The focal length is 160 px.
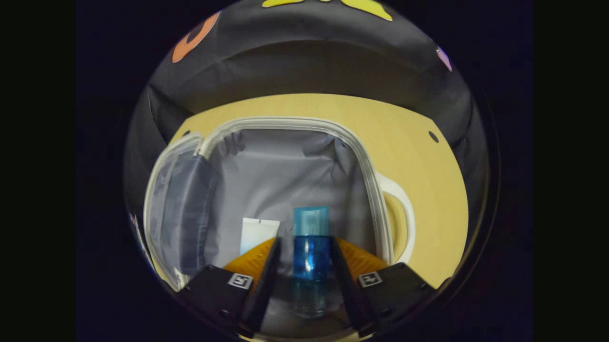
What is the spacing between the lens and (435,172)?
247mm

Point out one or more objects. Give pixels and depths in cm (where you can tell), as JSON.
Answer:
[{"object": "suitcase", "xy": [364, 164]}, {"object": "white tube", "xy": [258, 234]}, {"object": "wooden table", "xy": [418, 157], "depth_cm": 26.7}, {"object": "blue bottle", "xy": [311, 247]}]

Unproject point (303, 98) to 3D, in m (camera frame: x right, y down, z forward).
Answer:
(0.003, -0.287, 0.391)

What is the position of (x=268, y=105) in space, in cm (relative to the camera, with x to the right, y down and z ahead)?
(-9.7, -25.6, 38.2)

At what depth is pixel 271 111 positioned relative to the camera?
0.362m

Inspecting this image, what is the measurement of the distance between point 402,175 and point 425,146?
15.1cm

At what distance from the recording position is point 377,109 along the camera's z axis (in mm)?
358

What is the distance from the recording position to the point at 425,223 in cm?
19.6

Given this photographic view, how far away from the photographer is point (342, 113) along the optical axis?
1.111ft

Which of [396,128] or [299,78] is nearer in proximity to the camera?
[396,128]

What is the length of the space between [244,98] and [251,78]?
0.316 ft

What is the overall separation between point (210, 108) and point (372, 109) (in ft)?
1.826

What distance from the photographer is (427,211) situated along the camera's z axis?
20.6cm

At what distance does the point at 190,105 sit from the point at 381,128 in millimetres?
621

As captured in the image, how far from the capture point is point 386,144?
0.933ft

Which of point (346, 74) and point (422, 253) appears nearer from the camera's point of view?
point (422, 253)

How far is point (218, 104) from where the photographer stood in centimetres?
44.1

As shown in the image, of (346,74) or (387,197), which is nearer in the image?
(387,197)
